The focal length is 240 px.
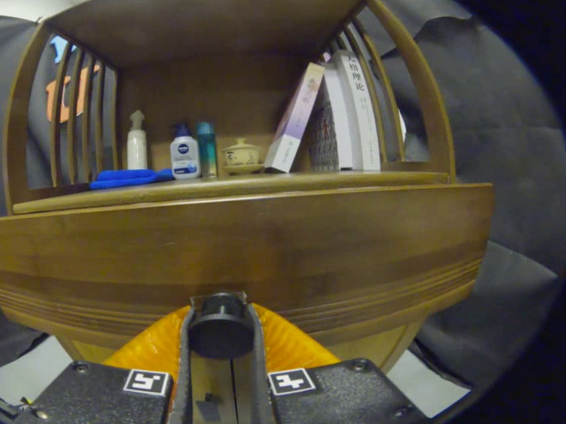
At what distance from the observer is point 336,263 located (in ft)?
0.668

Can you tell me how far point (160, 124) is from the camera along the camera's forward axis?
47.0 centimetres

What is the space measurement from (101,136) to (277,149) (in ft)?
1.197

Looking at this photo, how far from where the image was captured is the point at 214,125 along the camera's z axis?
0.499m

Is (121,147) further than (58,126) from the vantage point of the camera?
Yes

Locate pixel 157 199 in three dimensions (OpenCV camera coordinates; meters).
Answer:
(-0.100, -0.012, 0.173)

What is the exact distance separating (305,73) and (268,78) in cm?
19.6

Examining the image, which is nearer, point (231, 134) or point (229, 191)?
point (229, 191)

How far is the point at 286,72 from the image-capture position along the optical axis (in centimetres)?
50.7

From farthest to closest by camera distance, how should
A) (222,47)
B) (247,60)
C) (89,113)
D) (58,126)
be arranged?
(247,60) → (222,47) → (89,113) → (58,126)

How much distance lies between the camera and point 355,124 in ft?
1.222

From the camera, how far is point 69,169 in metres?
0.273

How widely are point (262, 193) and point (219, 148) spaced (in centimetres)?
37.5

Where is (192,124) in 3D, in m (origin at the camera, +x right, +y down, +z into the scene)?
(-0.197, -0.236, 0.487)

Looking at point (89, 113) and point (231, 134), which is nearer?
point (89, 113)

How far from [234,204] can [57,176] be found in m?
0.310

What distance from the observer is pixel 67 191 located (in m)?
0.261

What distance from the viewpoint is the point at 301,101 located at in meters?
0.356

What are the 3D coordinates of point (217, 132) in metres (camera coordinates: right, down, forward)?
(-0.141, -0.211, 0.503)

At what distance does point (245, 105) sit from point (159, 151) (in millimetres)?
237

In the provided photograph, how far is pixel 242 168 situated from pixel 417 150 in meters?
0.784

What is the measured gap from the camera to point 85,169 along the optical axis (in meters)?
0.320

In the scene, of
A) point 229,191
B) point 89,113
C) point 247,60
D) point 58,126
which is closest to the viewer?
point 229,191
